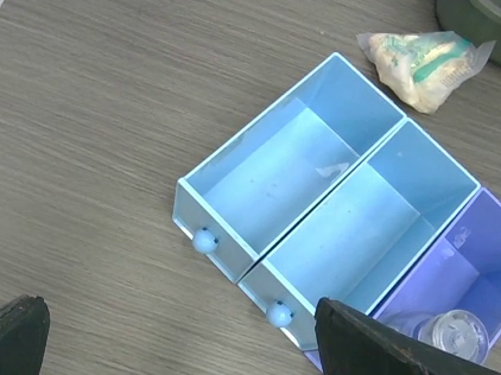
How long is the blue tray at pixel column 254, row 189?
18 cm
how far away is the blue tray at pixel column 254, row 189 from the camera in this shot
39 cm
